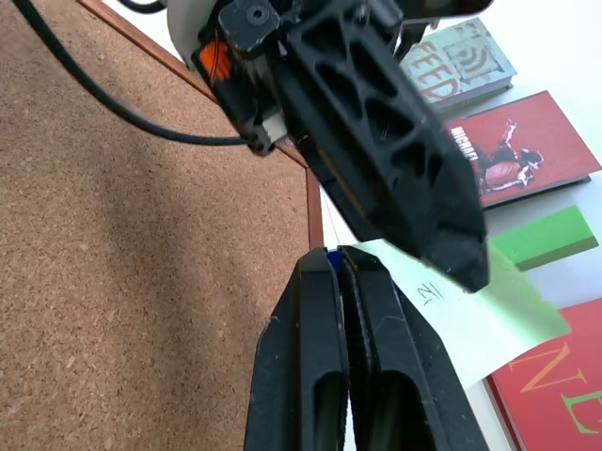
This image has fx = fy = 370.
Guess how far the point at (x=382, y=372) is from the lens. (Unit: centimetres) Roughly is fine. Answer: 6 cm.
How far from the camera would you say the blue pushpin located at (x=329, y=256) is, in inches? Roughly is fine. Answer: 3 in.
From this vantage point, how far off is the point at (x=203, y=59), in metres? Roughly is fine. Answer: 0.12 m.
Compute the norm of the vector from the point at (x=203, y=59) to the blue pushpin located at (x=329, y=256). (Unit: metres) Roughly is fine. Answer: 0.08 m.
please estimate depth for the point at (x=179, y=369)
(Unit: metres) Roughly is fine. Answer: 0.18 m.
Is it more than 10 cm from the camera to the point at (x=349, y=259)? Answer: No.
